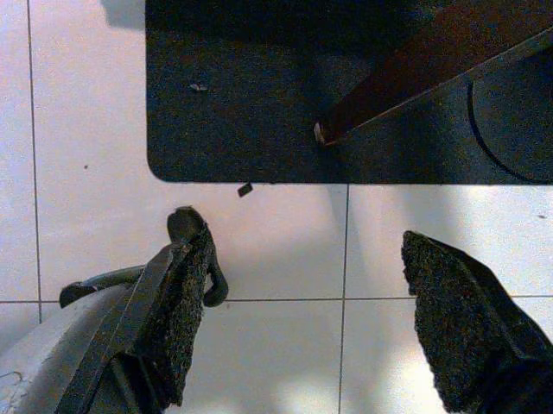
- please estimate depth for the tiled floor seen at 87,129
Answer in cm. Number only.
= 65.5
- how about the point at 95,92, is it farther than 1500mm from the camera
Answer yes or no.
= no
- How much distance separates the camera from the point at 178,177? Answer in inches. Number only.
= 26.3
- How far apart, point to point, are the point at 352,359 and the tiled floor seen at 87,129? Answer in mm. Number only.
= 694
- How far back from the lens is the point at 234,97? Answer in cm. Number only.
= 66.9
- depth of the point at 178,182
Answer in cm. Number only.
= 66.8
